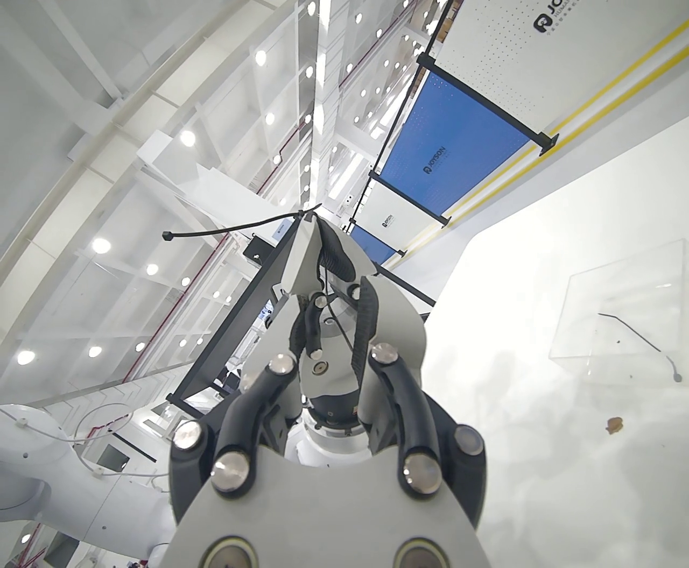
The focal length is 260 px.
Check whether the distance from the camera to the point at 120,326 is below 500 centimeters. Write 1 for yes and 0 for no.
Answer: 1
